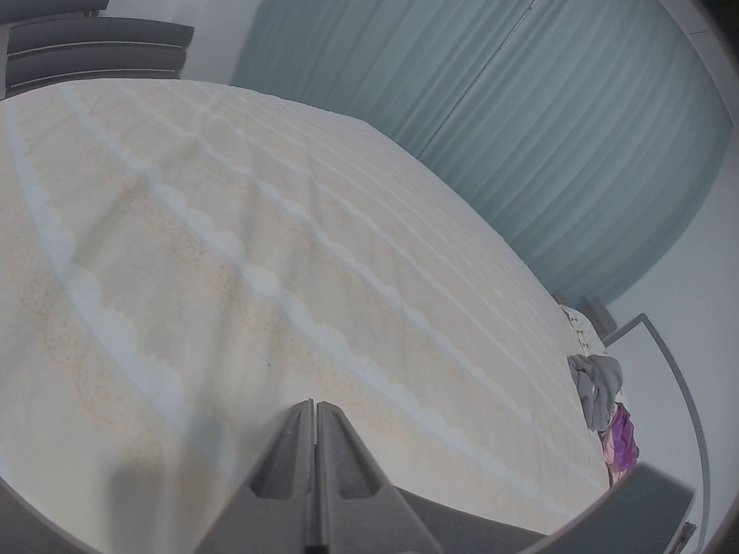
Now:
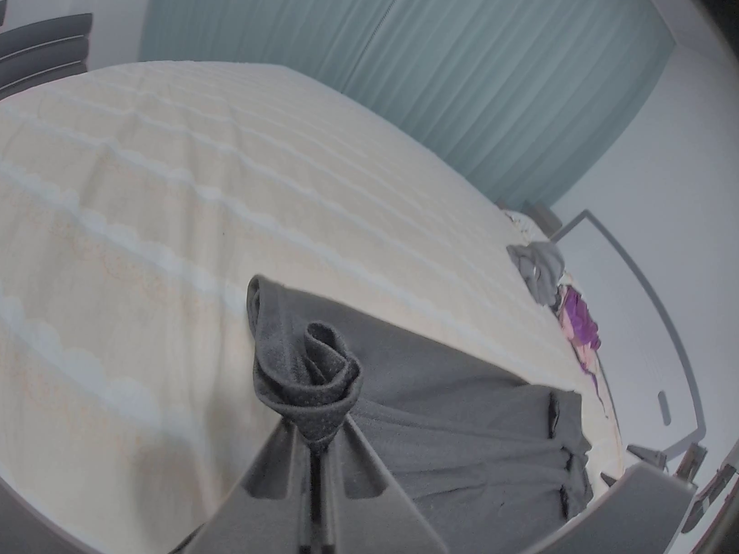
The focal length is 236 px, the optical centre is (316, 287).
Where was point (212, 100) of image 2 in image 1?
[293, 143]
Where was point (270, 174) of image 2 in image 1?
[348, 259]
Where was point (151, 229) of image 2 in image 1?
[165, 331]
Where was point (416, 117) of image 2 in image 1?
[487, 195]
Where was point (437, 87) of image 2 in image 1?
[513, 166]
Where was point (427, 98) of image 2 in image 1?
[501, 177]
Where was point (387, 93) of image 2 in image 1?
[461, 166]
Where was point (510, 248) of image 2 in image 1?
[570, 359]
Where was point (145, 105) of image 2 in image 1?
[216, 131]
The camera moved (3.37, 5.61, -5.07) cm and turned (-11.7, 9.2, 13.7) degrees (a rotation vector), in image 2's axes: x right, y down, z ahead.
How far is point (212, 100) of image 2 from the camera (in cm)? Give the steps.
Match in image 1: (293, 143)
Lens distortion: too large to triangulate
Depth by eye ≈ 29.0 cm
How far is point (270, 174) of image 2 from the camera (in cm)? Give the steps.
Match in image 1: (348, 259)
Lens distortion: too large to triangulate
Depth by eye ≈ 22.8 cm
